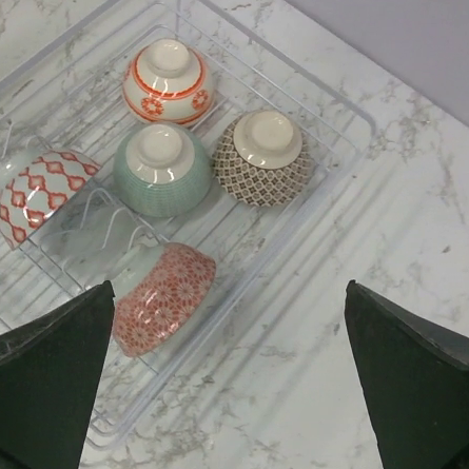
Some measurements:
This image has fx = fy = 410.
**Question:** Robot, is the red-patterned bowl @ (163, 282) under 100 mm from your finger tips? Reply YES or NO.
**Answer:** NO

